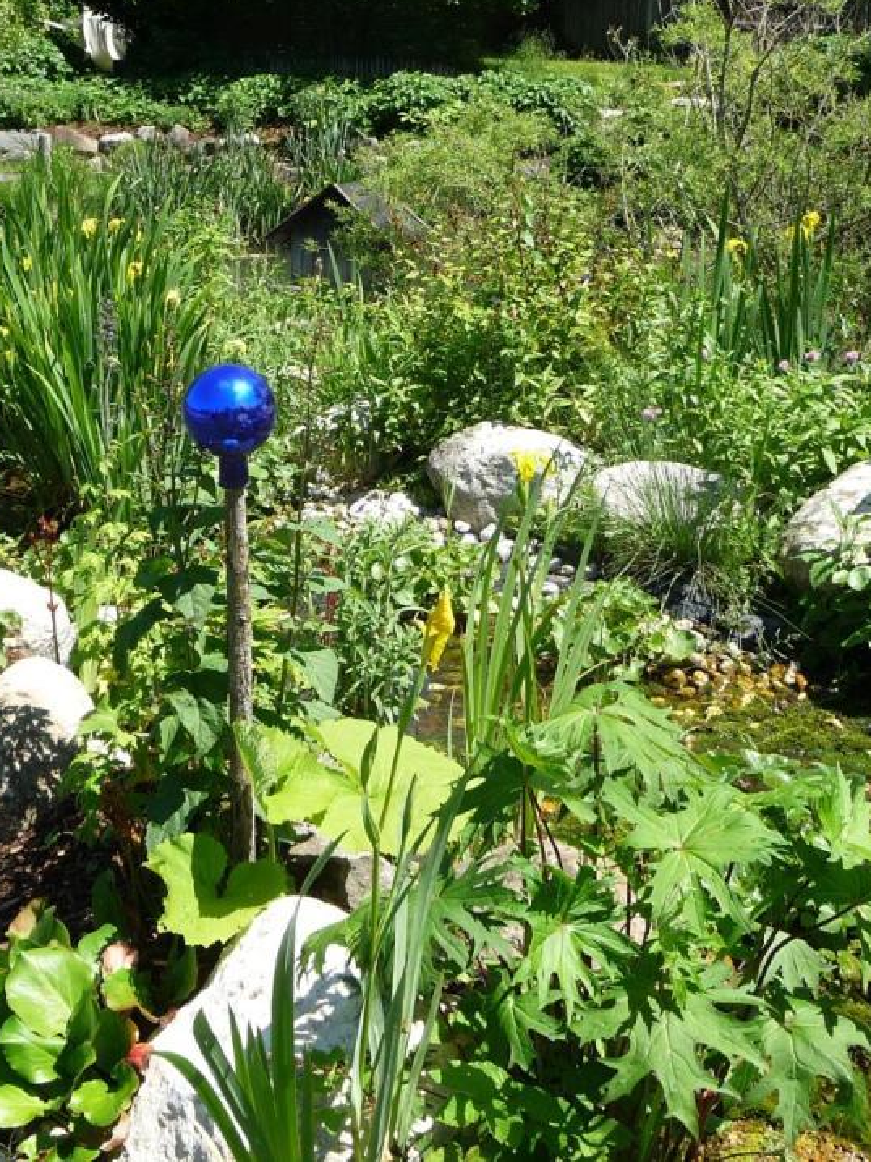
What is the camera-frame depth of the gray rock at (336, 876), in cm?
266.6
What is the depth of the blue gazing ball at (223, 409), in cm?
218.0
